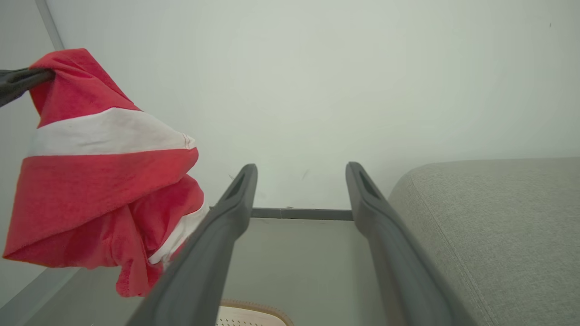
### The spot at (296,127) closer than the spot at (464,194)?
No

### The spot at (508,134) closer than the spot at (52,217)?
No

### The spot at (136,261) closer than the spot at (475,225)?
Yes

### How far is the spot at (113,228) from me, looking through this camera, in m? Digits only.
0.182

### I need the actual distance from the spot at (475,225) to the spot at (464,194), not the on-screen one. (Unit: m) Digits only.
0.071

